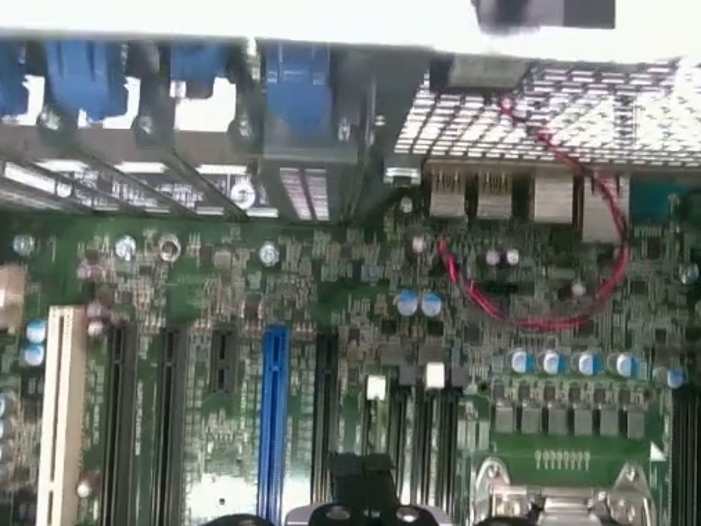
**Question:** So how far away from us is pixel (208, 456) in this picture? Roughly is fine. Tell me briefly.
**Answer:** Around 0.21 m.

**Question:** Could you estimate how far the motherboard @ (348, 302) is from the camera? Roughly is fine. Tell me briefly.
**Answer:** About 0.22 m.

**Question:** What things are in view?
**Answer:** A green circuit board with slots, capacitors and ports, a twisted red and dark wire, a perforated metal panel, blue plastic clips, and part of a gripper at the bottom edge.

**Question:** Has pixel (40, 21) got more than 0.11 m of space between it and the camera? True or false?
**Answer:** False

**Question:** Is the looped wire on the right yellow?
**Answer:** No, the looped wire is mainly red, twisted with a darker strand.

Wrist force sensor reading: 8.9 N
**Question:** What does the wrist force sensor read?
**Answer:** 8.9 N

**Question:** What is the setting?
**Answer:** Inside an open computer case

